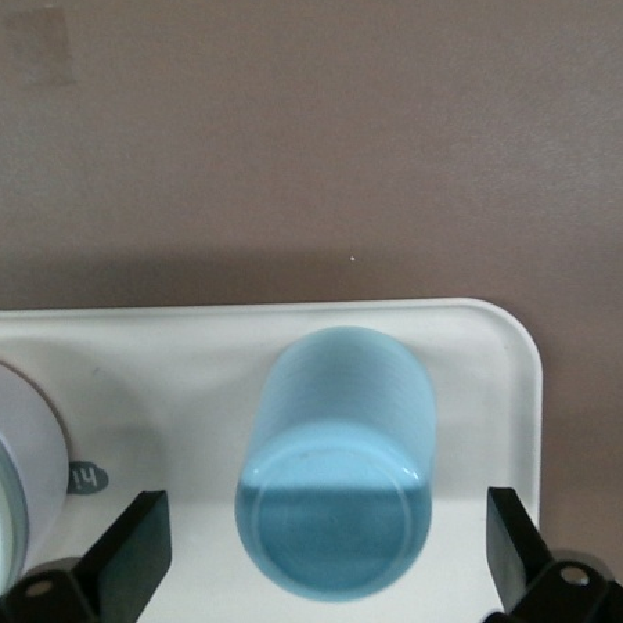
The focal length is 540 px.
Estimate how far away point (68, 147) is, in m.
0.215
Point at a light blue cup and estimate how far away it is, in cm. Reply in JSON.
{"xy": [334, 492], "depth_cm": 14.4}
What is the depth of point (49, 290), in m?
0.224
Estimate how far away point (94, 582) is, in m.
0.113
